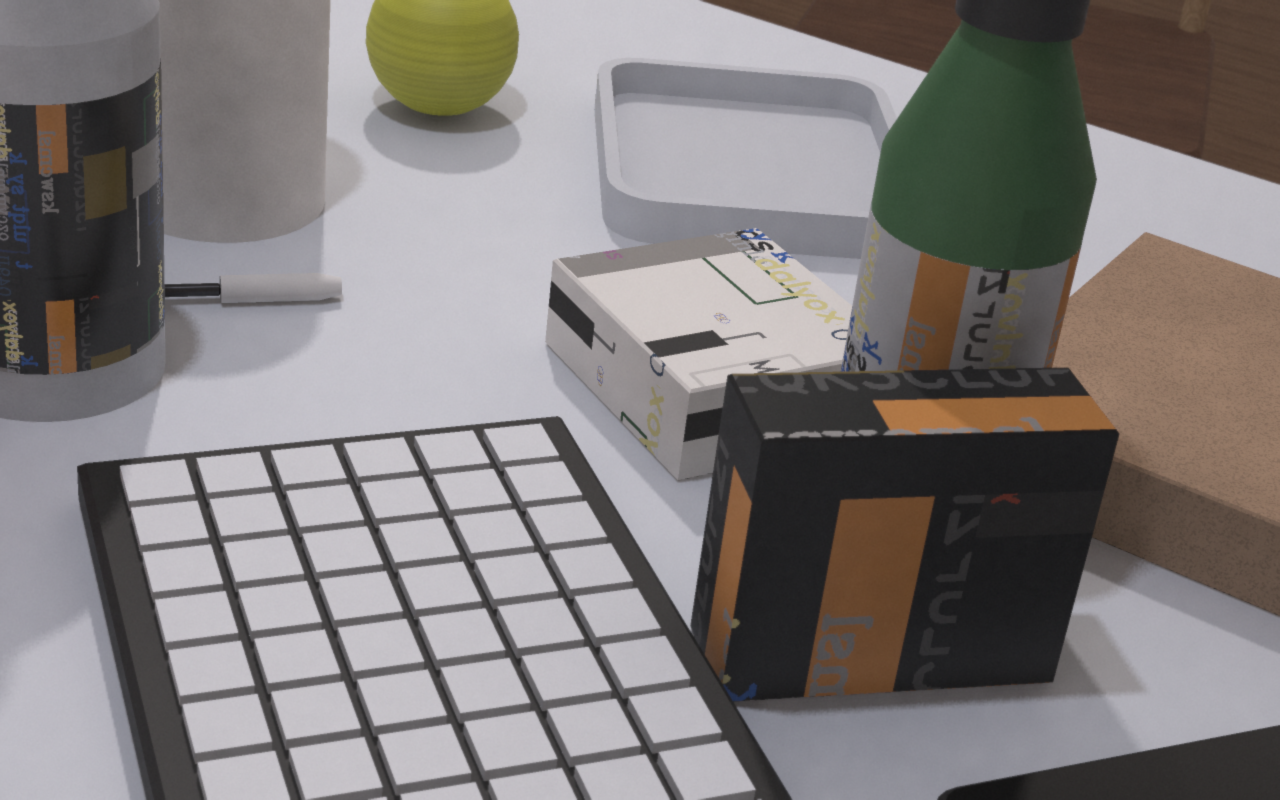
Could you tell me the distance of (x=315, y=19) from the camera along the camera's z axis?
24.93 inches

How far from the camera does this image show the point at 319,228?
0.667 metres

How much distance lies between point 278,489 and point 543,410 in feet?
0.325

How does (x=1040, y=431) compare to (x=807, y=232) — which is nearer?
(x=1040, y=431)

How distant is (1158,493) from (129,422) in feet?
0.918

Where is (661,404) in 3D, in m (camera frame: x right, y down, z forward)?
(0.006, 0.001, 0.557)

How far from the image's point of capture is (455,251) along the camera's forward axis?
66.3 centimetres

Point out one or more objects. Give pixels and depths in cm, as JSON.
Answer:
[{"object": "plug", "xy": [263, 288], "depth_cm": 61.4}, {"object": "tray", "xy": [738, 153], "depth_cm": 74.9}]

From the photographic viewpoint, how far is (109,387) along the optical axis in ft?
1.815

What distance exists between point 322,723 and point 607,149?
325 mm

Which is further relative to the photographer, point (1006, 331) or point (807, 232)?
point (807, 232)

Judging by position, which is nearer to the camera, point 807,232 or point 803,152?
point 807,232

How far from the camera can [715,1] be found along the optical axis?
356.5 cm

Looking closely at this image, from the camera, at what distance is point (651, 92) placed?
0.790m

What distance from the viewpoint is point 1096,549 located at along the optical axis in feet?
1.806

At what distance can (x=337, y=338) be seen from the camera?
605 millimetres

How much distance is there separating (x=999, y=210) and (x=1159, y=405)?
0.427 ft

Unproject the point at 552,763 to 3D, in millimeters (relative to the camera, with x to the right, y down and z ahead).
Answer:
(-19, 77, 428)
